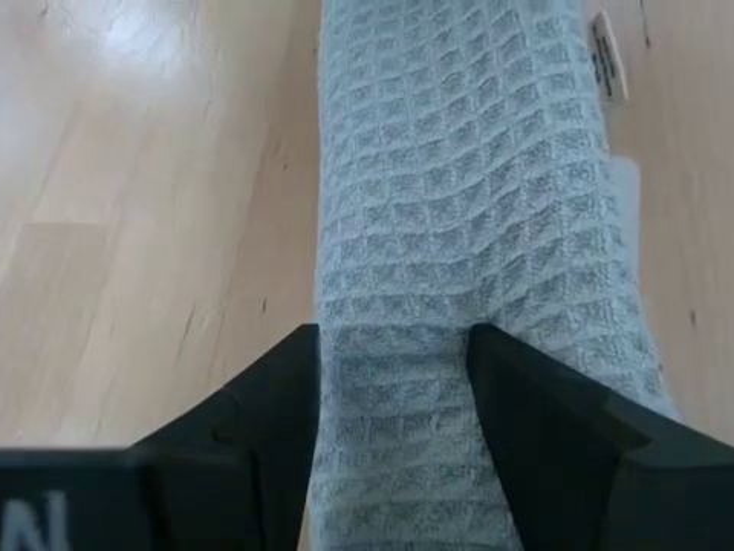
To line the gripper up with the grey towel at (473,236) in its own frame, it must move 25 millimeters up.
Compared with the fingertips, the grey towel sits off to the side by 19 millimeters to the right.
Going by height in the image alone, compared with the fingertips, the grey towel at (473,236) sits higher.
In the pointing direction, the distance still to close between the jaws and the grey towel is 11 millimeters.
